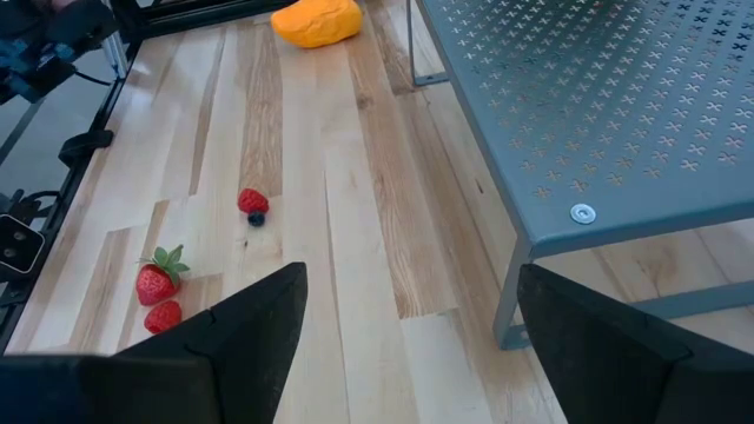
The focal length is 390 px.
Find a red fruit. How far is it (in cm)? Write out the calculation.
Location: (252, 200)
Edges: (238, 201), (268, 201)
Size in pixels = 268 - 238 = 30 px
Physical size ≈ 2.6 cm
Depth = focal length · physical size / size in pixels = 390 · 2.6 / 30 = 33.8 cm
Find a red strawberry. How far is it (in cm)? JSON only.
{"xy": [163, 317], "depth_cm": 28.5}
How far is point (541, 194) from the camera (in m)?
0.160
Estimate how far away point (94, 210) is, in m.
0.389
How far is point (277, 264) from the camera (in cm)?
31.7
